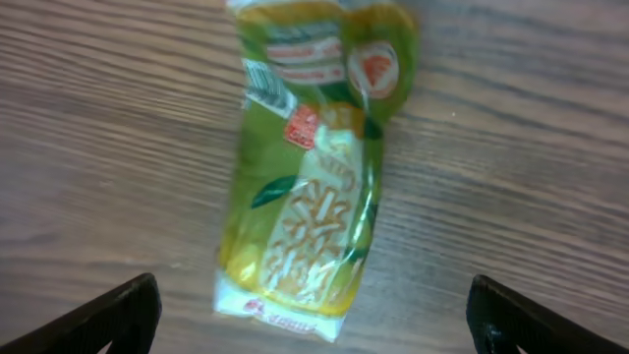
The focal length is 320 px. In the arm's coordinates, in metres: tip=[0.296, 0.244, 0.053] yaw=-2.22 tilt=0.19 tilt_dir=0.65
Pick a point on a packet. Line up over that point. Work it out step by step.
Packet: at (330, 49)
Where the gripper would land: (321, 253)
Offset right in the picture ≈ -0.001 m
Offset up in the picture ≈ 0.067 m
Picture right, in the arm's axes = (cos(yaw), sin(yaw)) = (cos(-2.22), sin(-2.22)) = (-0.605, -0.797)
Picture up, in the arm's axes = (-sin(yaw), cos(yaw)) = (0.797, -0.605)
Move = offset right × picture right + offset up × picture up = -0.001 × (-0.605, -0.797) + 0.067 × (0.797, -0.605) = (0.054, -0.040) m
Target = tip + move = (0.296, 0.244) + (0.054, -0.040) = (0.350, 0.204) m
Distance to move = √(0.054² + (-0.040)²) = 0.067 m
Already lined up (within 0.02 m)? 0.067 ≥ 0.02, so no
